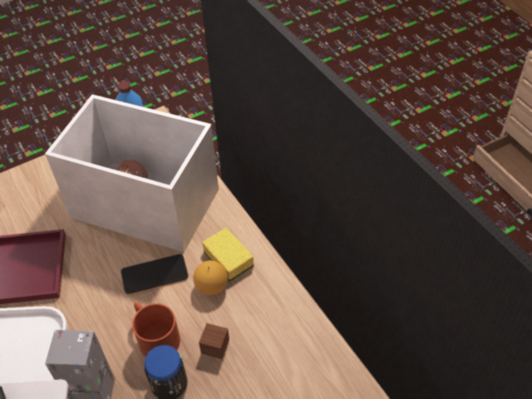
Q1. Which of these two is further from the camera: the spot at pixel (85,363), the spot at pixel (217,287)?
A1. the spot at pixel (217,287)

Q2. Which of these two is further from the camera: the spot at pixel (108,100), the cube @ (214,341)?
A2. the spot at pixel (108,100)

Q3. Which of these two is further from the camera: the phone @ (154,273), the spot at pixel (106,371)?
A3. the phone @ (154,273)

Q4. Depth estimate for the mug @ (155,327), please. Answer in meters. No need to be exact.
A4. 1.4 meters

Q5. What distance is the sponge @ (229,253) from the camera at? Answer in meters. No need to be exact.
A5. 1.5 meters

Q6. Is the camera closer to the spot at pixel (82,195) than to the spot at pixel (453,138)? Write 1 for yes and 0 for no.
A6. 1

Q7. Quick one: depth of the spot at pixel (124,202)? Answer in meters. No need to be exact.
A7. 1.5 meters

